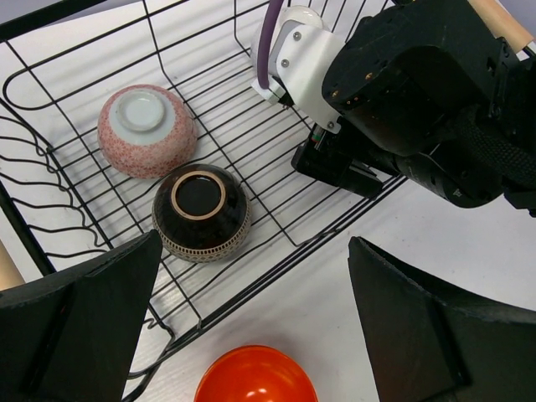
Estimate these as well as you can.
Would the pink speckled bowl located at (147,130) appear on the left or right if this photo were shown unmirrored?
left
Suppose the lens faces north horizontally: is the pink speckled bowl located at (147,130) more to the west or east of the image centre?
west
